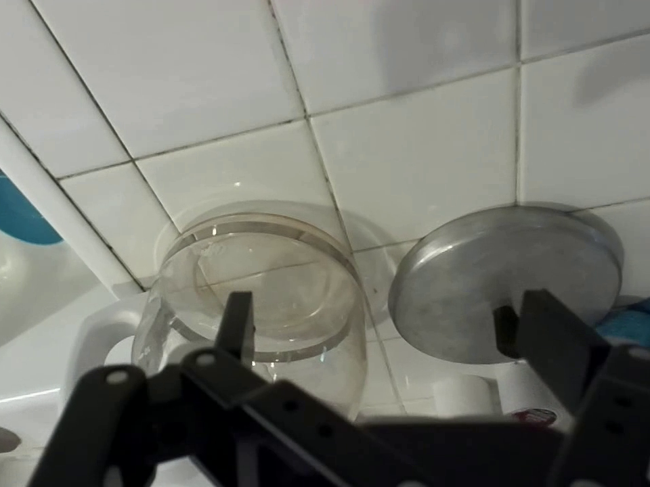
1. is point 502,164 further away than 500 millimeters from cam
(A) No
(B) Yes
A
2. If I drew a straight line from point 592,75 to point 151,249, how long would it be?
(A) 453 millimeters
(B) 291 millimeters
B
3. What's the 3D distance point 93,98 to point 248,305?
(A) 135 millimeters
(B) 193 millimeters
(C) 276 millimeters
B
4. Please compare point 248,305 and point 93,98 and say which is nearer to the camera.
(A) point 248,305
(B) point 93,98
A
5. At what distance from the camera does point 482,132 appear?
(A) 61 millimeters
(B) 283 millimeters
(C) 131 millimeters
B
